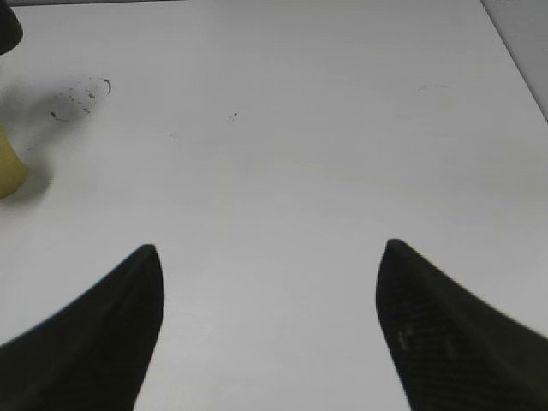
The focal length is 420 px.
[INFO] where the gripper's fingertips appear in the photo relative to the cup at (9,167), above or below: below
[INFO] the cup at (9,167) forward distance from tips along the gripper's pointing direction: 28.5 centimetres
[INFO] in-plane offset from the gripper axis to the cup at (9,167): left 24.6 centimetres and down 7.5 centimetres
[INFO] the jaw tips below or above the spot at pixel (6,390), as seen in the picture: above
